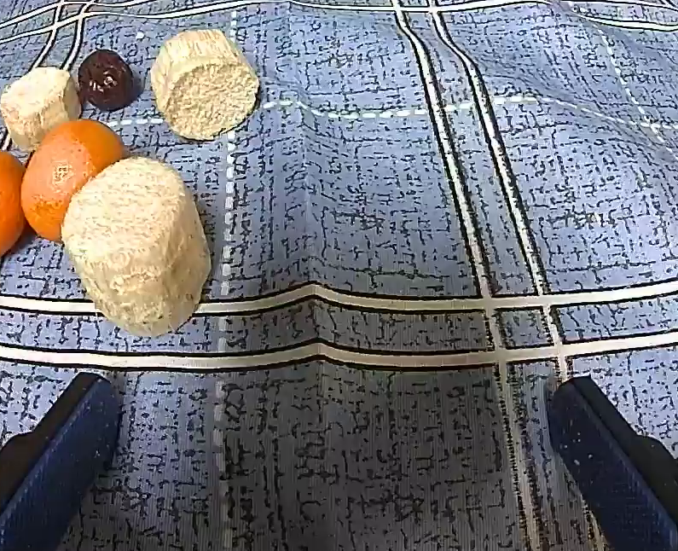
**Checking: how far is the pale cake at (138,246) from the surface at (72,391)? [millimeters]**
Around 34 millimetres, point to point.

**What's the depth of the surface at (596,549) in this frame? [millimeters]**
Roughly 96 millimetres from the viewpoint.

**How far apart are the surface at (659,397) and the surface at (89,19) in real space, point to point? [millimeters]**
My estimate is 253 millimetres.

**Is the pale cake at (138,246) or is the surface at (89,19) the farther one from the camera?**
My answer is the surface at (89,19).

